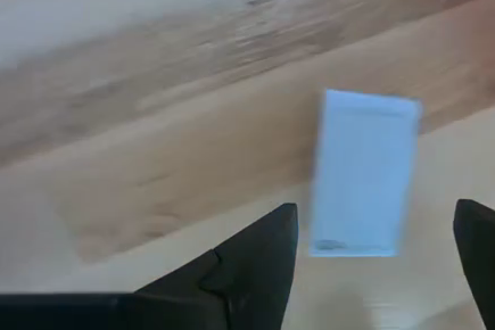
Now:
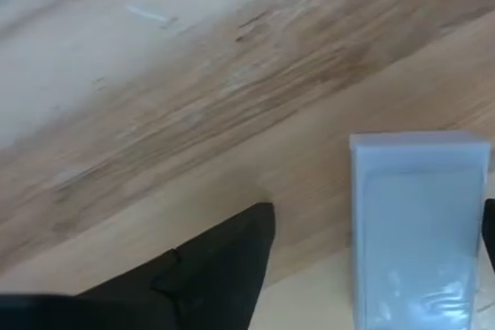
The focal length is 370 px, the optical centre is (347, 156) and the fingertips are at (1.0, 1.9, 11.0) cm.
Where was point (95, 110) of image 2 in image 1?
[127, 37]
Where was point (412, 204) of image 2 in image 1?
[363, 139]
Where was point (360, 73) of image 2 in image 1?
[336, 43]
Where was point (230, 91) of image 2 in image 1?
[237, 40]
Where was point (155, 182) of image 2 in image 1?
[164, 102]
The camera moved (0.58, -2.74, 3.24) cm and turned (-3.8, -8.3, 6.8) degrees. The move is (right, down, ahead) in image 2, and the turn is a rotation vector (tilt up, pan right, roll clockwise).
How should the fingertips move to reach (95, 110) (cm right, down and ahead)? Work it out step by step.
Same point in image 1: (127, 37)
Lens distortion: small
Without the rotation = (127, 37) rotated by (3.8, 8.3, -6.8) degrees = (178, 42)
Parallax in x = 178 − 95 = 83 px
Pixels from centre = 178 − 347 = -169 px
Depth = (focal length × move right − pixels from centre × move ahead) ÷ parallax = (370 × 0.58 − (-169) × 3.24) ÷ 83 = (214.6 − (-547.56)) ÷ 83 = 762.16 ÷ 83 = 9.2 cm
Right of the camera = (x − centre x) × depth ÷ focal length = (95 − 347) × 9.2 ÷ 370 = -6.3 cm
Down from the camera = (y − centre y) × depth ÷ focal length = (110 − 156) × 9.2 ÷ 370 = -1.1 cm
From the fingertips = (right, down, depth) − fingertips = (-6.3, -1.1, 9.2) − (1.0, 1.9, 11.0) = (-7.3, -3.0, -1.8) cm
Between the fingers? no
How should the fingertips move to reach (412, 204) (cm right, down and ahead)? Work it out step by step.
Same point in image 1: (363, 139)
Lens distortion: small
Without the rotation = (363, 139) rotated by (3.8, 8.3, -6.8) degrees = (414, 109)
Parallax in y = 109 − 204 = -95 px
Pixels from centre = 109 − 156 = -47 px
Depth = (focal length × move down − pixels from centre × move ahead) ÷ parallax = (370 × (-2.74) − (-47) × 3.24) ÷ (-95) = (-1013.8 − (-152.28)) ÷ (-95) = -861.52 ÷ (-95) = 9.1 cm
Right of the camera = (x − centre x) × depth ÷ focal length = (412 − 347) × 9.1 ÷ 370 = 1.6 cm
Down from the camera = (y − centre y) × depth ÷ focal length = (204 − 156) × 9.1 ÷ 370 = 1.2 cm
From the fingertips = (right, down, depth) − fingertips = (1.6, 1.2, 9.1) − (1.0, 1.9, 11.0) = (0.6, -0.7, -1.9) cm
Between the fingers? maybe
